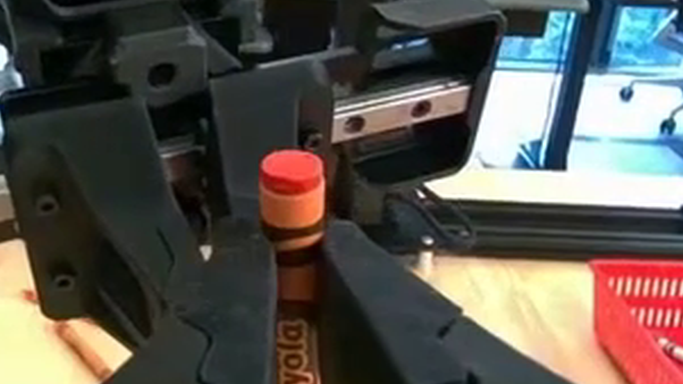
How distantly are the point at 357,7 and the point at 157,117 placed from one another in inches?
15.96

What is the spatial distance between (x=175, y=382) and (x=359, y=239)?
43 millimetres

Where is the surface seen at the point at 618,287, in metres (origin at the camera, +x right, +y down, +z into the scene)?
(0.207, 0.071, 0.601)

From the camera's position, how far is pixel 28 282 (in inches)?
22.64

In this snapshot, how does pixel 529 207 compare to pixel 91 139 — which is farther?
pixel 529 207

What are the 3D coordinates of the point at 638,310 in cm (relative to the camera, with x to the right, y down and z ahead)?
(22.5, 8.9, 61.1)

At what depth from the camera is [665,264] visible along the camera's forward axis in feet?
1.98

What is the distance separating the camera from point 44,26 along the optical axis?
0.535 feet

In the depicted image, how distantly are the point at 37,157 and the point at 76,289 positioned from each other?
3.8 centimetres

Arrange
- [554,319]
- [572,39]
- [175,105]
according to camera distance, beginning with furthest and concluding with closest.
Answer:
[572,39] > [554,319] > [175,105]

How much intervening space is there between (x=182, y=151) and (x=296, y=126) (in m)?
0.03

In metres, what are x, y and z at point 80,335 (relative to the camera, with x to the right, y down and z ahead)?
(-0.192, 0.105, 0.529)

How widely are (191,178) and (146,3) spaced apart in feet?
0.14

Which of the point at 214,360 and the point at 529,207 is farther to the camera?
the point at 529,207

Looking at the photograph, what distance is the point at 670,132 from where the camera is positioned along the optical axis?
3.34 m

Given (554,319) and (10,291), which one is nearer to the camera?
(10,291)

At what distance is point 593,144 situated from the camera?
3.17 metres

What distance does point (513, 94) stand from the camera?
339.1 centimetres

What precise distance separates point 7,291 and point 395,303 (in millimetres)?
555

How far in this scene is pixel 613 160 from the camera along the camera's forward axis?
303.8 centimetres

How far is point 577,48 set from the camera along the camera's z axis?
2.66 meters

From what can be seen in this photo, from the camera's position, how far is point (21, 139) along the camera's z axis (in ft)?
0.45

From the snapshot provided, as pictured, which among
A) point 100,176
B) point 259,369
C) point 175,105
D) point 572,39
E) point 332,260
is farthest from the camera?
point 572,39
